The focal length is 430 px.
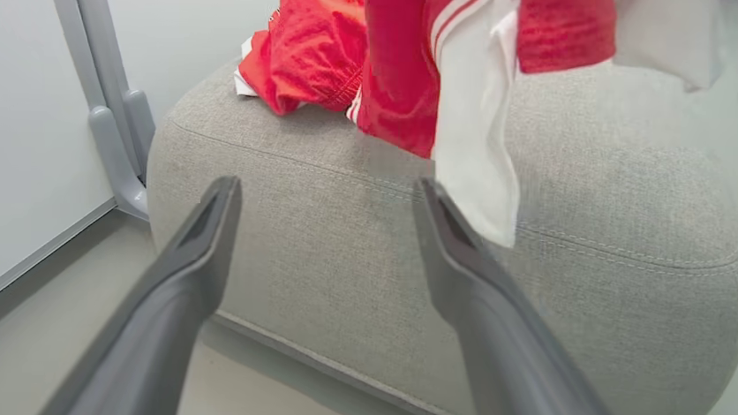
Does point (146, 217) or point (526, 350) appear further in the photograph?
point (146, 217)

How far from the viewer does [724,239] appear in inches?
12.89

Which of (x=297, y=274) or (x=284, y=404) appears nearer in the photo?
(x=297, y=274)

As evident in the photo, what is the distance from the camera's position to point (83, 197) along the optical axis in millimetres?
621

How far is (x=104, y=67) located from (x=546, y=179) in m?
0.616

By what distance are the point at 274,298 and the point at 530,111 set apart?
11.62 inches

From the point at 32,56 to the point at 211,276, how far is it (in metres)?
0.602

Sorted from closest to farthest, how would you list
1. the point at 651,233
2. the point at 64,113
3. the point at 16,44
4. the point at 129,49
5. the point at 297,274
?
1. the point at 651,233
2. the point at 297,274
3. the point at 16,44
4. the point at 64,113
5. the point at 129,49

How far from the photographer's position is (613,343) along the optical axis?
1.077 ft

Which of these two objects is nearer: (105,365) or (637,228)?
(105,365)

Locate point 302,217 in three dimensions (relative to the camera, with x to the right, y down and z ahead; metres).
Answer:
(-0.057, 0.008, 0.366)

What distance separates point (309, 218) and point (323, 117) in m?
0.094

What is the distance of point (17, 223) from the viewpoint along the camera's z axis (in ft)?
1.741

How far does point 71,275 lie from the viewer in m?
0.635

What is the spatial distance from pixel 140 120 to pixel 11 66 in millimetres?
221

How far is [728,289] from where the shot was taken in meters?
0.317

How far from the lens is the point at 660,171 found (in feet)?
1.160

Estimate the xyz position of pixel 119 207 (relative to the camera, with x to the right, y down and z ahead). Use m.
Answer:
(-0.422, 0.003, 0.683)

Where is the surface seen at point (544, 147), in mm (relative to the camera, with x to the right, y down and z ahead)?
(141, -50, 364)

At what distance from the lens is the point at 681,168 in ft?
1.179

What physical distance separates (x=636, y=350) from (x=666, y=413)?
0.068 m

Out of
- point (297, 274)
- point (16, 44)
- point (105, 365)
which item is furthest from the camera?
point (16, 44)

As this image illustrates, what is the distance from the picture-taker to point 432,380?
1.327 ft
